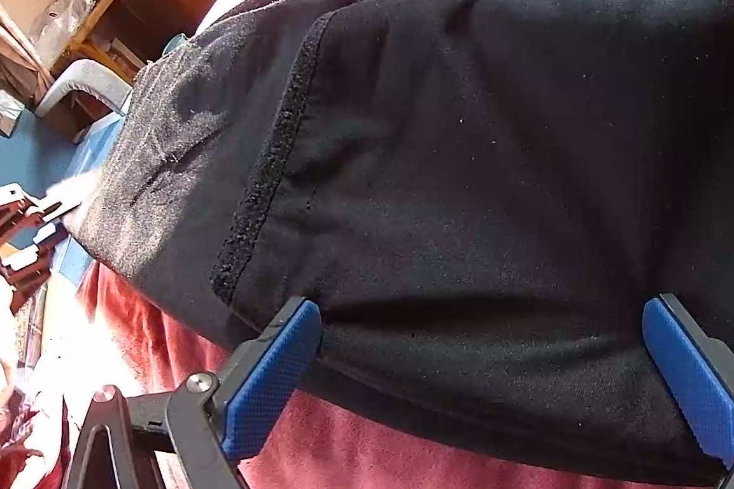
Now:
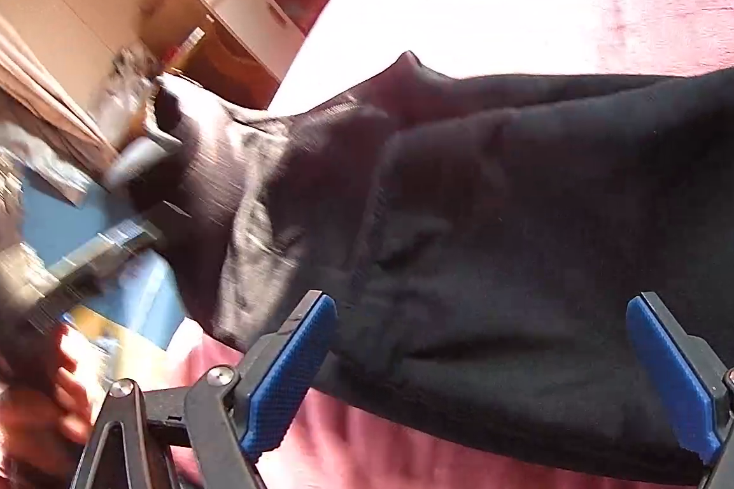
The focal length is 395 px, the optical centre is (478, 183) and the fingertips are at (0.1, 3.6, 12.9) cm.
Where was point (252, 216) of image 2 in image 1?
[156, 121]
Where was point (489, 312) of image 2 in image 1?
[448, 260]
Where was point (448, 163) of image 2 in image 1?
[392, 45]
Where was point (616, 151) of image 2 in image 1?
[628, 47]
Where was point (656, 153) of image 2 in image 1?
[679, 57]
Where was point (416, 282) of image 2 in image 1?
[339, 207]
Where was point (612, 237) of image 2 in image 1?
[612, 170]
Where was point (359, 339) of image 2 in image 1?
[258, 283]
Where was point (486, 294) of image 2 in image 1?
[441, 233]
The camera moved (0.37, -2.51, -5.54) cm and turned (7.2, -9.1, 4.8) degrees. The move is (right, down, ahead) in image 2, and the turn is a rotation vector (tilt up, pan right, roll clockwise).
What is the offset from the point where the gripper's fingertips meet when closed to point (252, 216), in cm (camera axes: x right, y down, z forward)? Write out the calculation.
Match in image 1: (156, 121)
Lens distortion: too large to triangulate
Depth ≈ 25.0 cm
Right of the camera ≈ -16.3 cm
Down from the camera ≈ 2.4 cm
From the fingertips = (right, down, depth) - fingertips = (-16.3, 2.4, 25.0) - (0.1, 3.6, 12.9) = (-16.4, -1.2, 12.1) cm
Would closing now pinch that exact spot? no
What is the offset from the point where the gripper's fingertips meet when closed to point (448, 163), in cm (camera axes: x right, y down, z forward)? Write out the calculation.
Match in image 1: (392, 45)
Lens distortion: too large to triangulate
Depth ≈ 19.4 cm
Right of the camera = (x - centre x) * depth / focal length = (448 - 478) * 19.4 / 395 = -1.5 cm
Down from the camera = (y - centre y) * depth / focal length = (163 - 183) * 19.4 / 395 = -1.0 cm
From the fingertips = (right, down, depth) - fingertips = (-1.5, -1.0, 19.4) - (0.1, 3.6, 12.9) = (-1.6, -4.6, 6.5) cm
Would closing now pinch that exact spot? no
